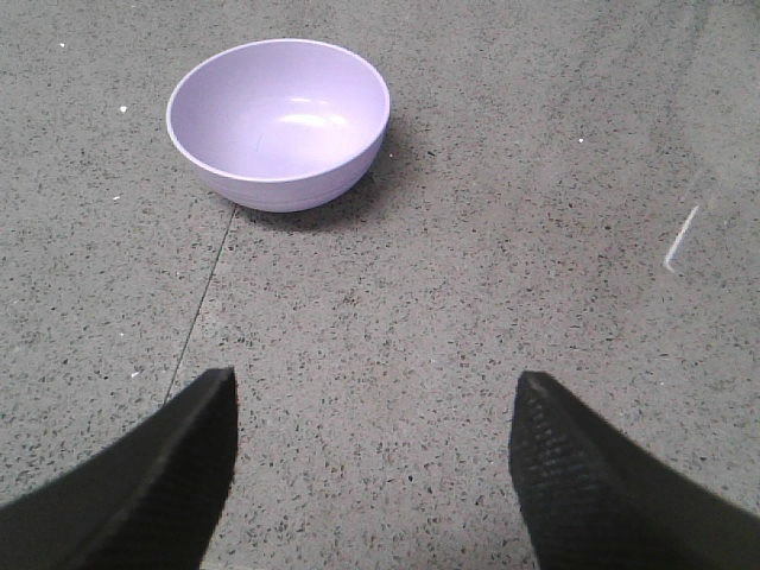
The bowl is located 32.4 cm from the end effector's fingertips.
